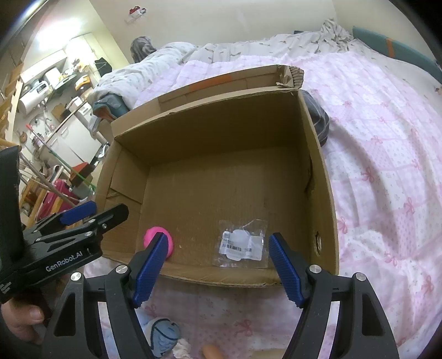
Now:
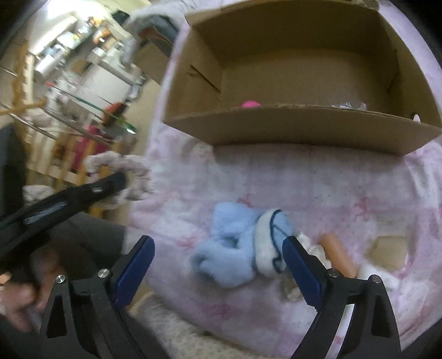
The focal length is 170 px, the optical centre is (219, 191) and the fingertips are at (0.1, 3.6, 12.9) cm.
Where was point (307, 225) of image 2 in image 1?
[194, 334]
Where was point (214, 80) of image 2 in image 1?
[136, 194]
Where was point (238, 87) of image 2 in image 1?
[155, 202]
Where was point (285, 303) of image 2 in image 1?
out of view
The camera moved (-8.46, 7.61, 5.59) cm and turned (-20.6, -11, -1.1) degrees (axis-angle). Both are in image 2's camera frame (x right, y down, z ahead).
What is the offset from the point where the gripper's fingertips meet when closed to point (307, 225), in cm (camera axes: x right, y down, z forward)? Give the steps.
In image 1: (194, 334)
Lens distortion: too large to triangulate
Depth by eye ≈ 15.0 cm
Right of the camera ≈ 8.7 cm
Down from the camera ≈ 3.3 cm
Offset = (right, down, depth) − fingertips = (8.7, 3.3, 15.0) − (0.1, 3.6, 12.9) = (8.6, -0.3, 2.1) cm
If I closed now, would that point be between the fingertips? no
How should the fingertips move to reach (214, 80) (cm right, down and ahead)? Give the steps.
In image 1: (136, 194)
Lens distortion: too large to triangulate
Depth by eye ≈ 22.7 cm
Right of the camera ≈ -0.8 cm
Down from the camera ≈ -17.5 cm
Offset = (right, down, depth) − fingertips = (-0.8, -17.5, 22.7) − (0.1, 3.6, 12.9) = (-0.9, -21.1, 9.8) cm
If I closed now, would that point be between the fingertips? no
